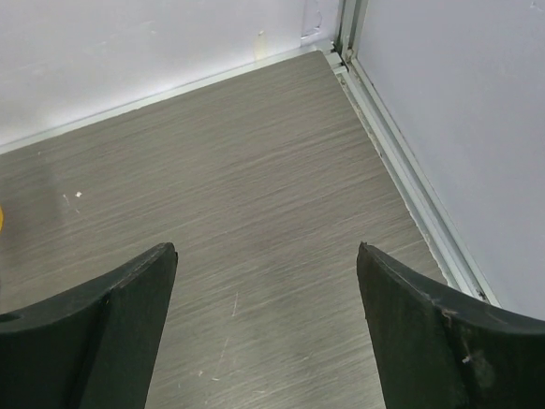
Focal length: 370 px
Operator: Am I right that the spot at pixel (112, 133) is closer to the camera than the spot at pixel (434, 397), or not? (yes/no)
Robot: No
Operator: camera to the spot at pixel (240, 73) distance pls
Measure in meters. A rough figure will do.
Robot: 0.55 metres
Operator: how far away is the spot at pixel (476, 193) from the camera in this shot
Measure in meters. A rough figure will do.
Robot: 0.42 metres
